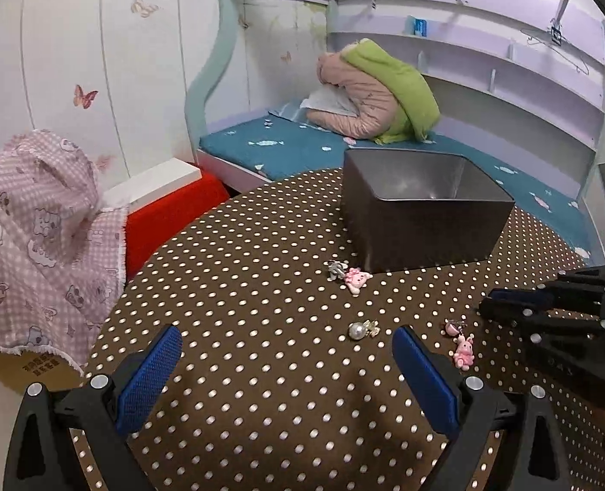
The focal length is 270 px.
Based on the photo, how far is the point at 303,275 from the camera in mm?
206

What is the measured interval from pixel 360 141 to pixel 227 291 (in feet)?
4.001

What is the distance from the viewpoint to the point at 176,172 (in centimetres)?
108.7

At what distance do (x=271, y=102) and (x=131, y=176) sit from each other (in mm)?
976

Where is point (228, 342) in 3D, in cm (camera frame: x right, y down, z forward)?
(-4.8, 6.3, 16.0)

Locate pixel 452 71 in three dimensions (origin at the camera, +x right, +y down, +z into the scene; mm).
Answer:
(902, -1025, 1117)

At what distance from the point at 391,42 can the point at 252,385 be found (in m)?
1.897

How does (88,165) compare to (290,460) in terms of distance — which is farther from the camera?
(88,165)

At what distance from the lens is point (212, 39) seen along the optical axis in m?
1.022

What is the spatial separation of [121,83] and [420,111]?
1459mm

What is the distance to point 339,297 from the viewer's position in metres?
0.189

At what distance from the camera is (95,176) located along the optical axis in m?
0.759

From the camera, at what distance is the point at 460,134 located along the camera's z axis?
134.3 centimetres

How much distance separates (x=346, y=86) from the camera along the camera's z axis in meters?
1.170

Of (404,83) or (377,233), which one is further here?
(404,83)

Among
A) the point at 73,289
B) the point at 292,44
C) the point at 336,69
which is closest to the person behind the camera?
the point at 73,289

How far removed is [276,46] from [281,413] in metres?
1.798

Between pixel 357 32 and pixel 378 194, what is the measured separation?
1807 millimetres

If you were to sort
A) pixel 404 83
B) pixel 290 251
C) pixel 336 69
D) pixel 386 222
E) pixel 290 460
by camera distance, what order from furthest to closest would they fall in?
pixel 336 69, pixel 404 83, pixel 290 251, pixel 386 222, pixel 290 460

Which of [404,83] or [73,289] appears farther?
[404,83]

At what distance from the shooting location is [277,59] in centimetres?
136.7

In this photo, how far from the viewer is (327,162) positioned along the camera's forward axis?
1029 mm

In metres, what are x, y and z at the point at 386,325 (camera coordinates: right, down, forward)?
(0.058, 0.055, 0.170)
